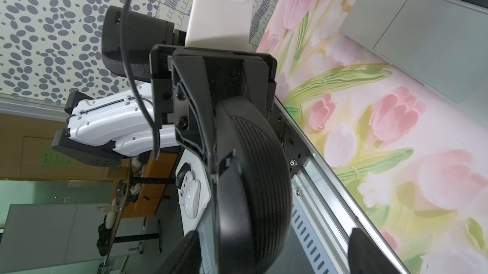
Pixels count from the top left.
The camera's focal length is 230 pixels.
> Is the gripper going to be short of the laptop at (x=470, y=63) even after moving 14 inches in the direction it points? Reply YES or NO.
NO
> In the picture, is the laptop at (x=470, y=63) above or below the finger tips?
above
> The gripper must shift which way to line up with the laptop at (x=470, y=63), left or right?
right
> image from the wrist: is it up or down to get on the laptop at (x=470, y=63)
up
